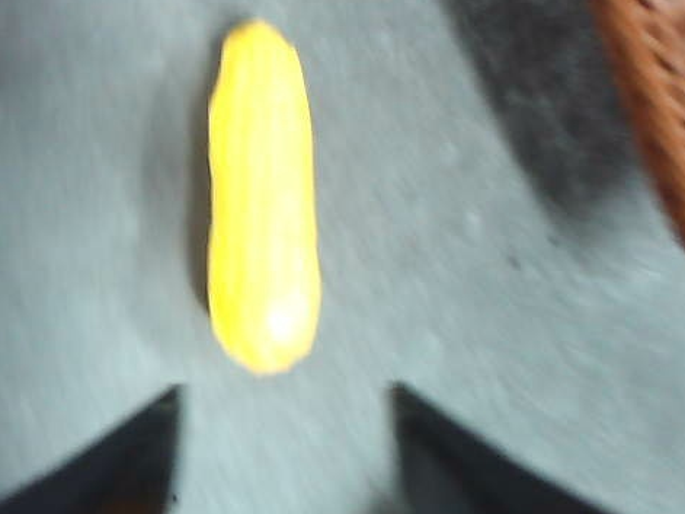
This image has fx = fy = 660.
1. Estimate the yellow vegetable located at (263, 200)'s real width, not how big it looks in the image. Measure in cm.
Best guess: 4.0 cm.
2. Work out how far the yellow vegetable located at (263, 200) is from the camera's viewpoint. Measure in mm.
The yellow vegetable located at (263, 200) sits about 243 mm away.
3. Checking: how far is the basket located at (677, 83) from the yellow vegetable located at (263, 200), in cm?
My estimate is 16.5 cm.
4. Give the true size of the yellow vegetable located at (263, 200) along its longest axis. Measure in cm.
That's around 14.1 cm.
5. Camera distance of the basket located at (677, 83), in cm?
25.5 cm or so.
